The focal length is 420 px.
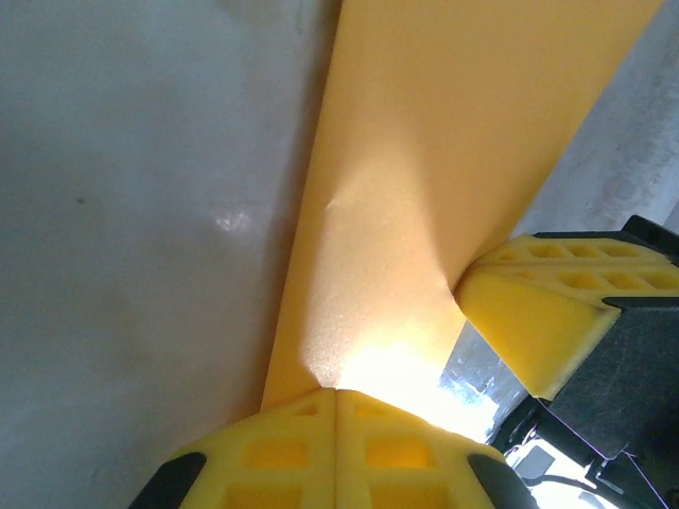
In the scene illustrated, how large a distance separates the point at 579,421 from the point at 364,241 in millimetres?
90

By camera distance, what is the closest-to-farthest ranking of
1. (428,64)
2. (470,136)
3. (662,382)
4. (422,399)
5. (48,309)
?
1. (48,309)
2. (428,64)
3. (470,136)
4. (662,382)
5. (422,399)

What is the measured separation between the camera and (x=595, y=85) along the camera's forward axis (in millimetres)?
126

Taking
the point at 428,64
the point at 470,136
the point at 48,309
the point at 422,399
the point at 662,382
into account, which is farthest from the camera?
the point at 422,399

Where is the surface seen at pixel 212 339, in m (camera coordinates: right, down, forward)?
(-0.020, 0.014, 0.070)

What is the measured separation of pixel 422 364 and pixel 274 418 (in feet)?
0.265

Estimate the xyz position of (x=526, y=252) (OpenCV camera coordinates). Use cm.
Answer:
(6.3, -0.2, 13.4)

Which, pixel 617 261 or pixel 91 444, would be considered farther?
pixel 617 261

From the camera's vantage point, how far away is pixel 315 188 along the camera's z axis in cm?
6.8

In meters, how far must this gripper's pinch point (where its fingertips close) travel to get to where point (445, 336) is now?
0.066

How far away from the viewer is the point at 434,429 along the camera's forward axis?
2.83 inches

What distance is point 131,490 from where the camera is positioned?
74 mm

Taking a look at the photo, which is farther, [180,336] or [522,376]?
[522,376]

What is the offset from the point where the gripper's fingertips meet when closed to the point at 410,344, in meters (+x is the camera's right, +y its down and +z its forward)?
(0.023, -0.008, 0.033)

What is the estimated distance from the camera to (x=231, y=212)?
0.198 feet

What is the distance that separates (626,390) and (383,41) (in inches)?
4.48

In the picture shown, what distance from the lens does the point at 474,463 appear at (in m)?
0.061

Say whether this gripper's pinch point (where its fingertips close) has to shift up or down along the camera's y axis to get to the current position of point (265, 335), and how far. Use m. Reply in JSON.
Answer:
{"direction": "up", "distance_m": 0.020}

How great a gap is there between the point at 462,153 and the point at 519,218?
6.1 centimetres

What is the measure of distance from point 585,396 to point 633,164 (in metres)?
0.178

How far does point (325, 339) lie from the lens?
91 millimetres

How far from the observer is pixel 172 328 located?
63mm

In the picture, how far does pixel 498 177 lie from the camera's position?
11.2 centimetres

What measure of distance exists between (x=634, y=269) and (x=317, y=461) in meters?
0.113

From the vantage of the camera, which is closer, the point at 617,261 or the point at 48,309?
the point at 48,309

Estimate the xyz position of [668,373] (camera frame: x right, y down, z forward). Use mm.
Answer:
(91, 31, 112)

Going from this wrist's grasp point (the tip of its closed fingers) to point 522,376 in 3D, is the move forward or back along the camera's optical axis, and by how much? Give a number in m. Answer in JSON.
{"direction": "forward", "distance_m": 0.024}
